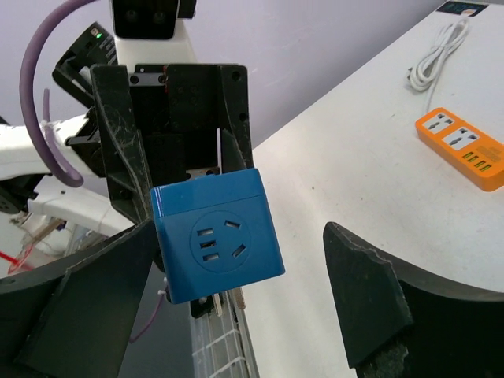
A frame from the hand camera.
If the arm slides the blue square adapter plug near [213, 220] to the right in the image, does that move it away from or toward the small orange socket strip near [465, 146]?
toward
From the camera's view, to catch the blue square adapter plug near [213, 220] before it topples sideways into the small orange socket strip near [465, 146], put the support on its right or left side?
right
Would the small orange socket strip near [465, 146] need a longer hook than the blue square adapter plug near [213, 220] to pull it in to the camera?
yes
